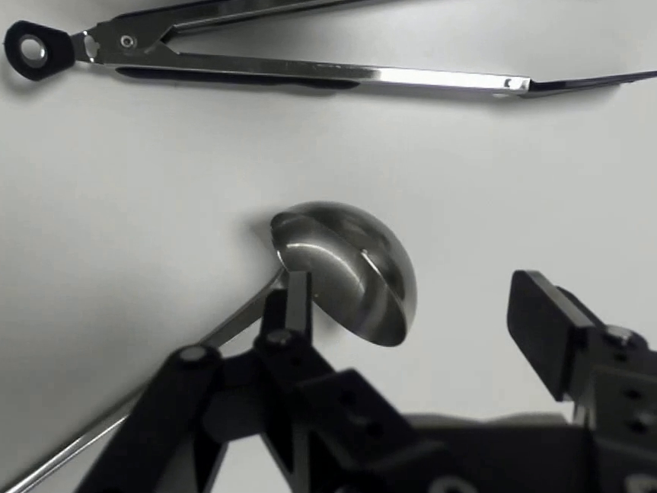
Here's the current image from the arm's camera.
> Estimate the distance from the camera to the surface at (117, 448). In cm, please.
8.7cm
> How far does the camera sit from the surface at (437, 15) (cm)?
29.1cm
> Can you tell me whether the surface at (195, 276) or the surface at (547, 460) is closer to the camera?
The surface at (547, 460)
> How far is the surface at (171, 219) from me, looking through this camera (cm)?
27.7cm
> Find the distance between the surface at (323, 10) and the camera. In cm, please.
27.5cm
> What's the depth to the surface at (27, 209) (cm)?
25.9cm
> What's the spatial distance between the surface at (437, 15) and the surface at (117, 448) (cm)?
27.8cm
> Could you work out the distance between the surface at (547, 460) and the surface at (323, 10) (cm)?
25.1cm
